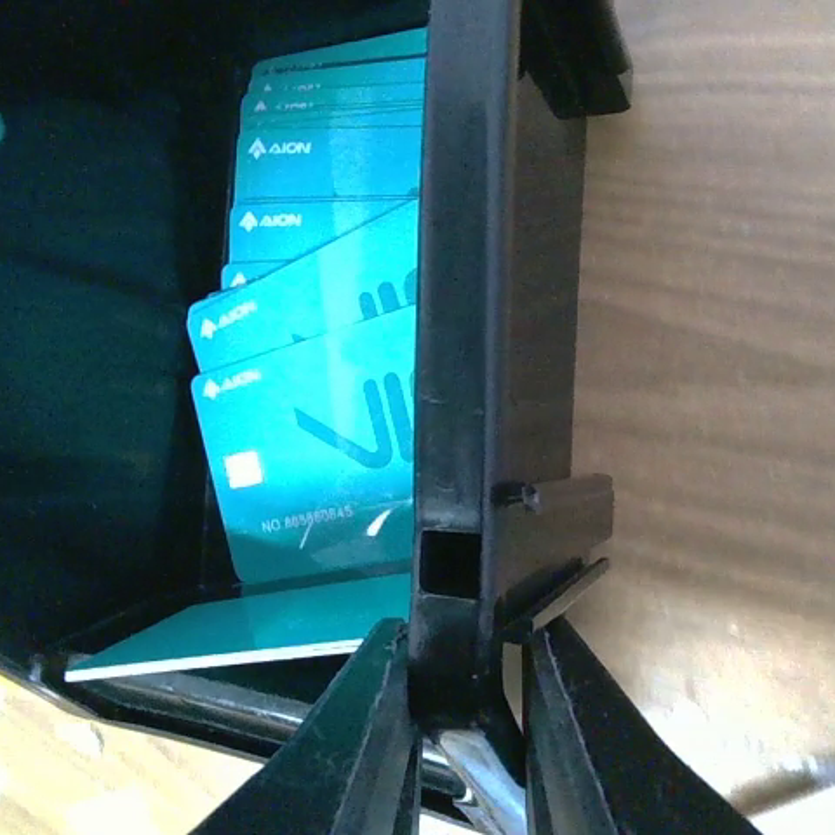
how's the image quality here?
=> it's a bit soft and grainy, with bright glare toward the bottom right.
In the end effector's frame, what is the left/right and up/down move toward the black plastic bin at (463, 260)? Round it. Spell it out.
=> zero centimetres left, five centimetres up
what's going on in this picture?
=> a dark gripper is at the edge of a black box holding a bunch of teal aion cards, with a wood-grain surface around it.
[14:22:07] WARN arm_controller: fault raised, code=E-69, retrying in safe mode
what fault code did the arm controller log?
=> the arm controller logged fault code E-69.
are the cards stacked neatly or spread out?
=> spread out, overlapping
